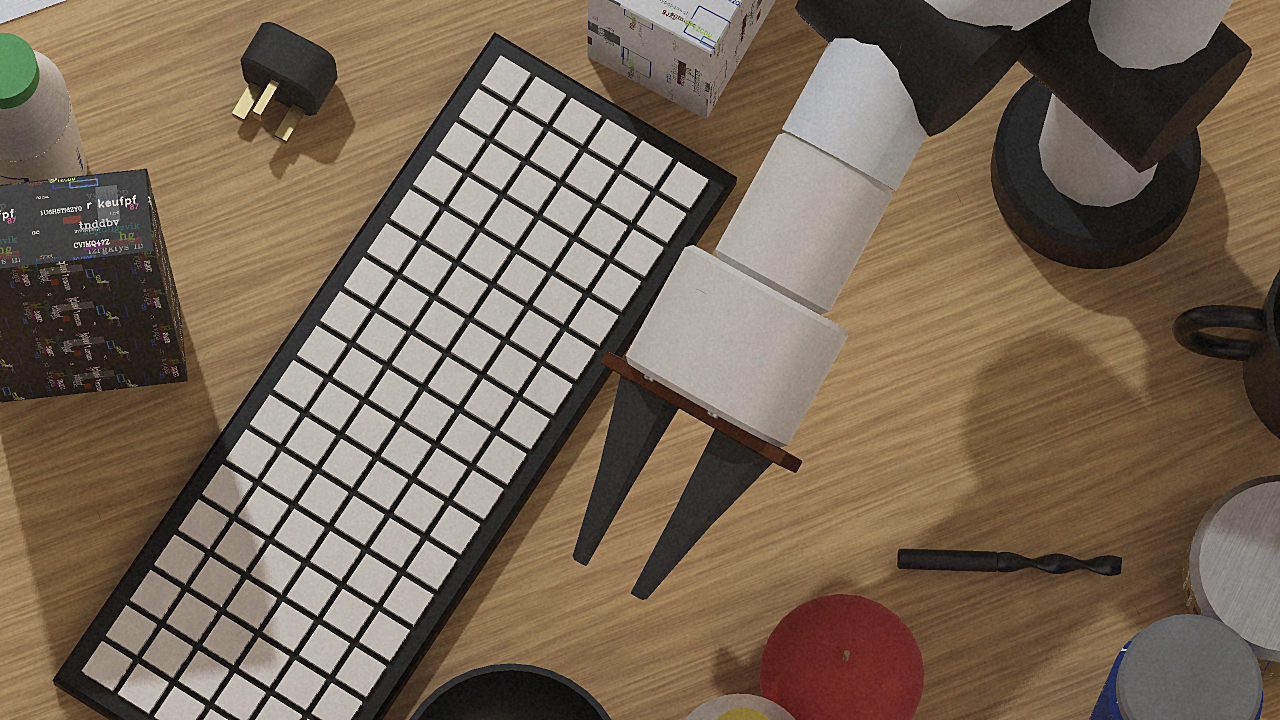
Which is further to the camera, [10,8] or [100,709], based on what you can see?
[10,8]

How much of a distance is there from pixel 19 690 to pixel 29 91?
26.6 centimetres

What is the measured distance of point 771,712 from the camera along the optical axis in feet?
6.970

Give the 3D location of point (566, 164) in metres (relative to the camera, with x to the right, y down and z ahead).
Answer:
(-0.033, -0.088, 2.280)

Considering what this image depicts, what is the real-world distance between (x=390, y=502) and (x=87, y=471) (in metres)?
0.138

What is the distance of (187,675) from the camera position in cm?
220.9

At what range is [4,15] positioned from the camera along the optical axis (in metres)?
3.197

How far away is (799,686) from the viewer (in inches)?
85.34

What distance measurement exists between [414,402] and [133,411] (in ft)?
0.416

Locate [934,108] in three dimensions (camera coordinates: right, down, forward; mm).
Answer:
(121, -103, 2079)

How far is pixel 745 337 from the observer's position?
2080 mm

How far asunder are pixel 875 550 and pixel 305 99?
0.327m

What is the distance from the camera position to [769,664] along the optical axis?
218.2 centimetres

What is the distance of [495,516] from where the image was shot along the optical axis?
2.235m

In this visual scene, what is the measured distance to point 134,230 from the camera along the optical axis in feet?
6.856
